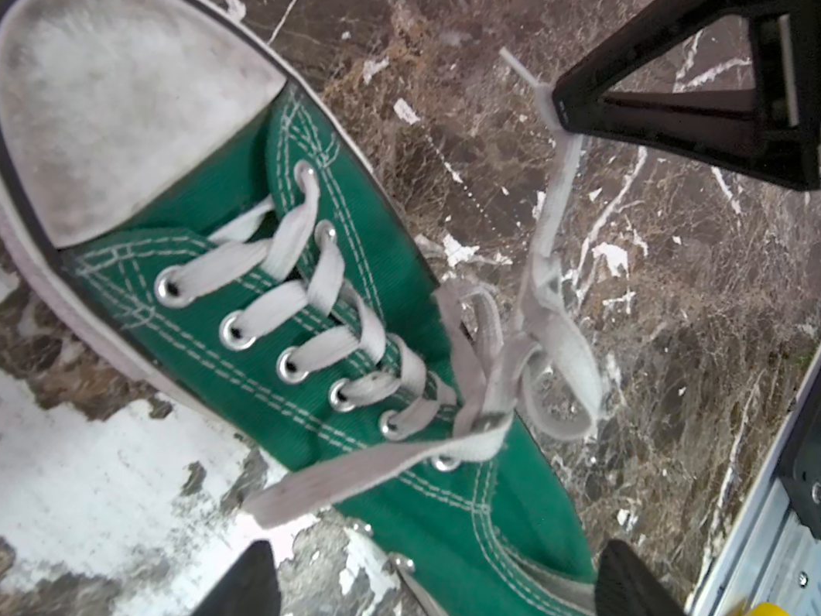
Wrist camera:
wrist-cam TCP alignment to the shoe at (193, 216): 2.3 inches to the left, then 1.6 inches up
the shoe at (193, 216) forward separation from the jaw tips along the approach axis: 2.4 inches
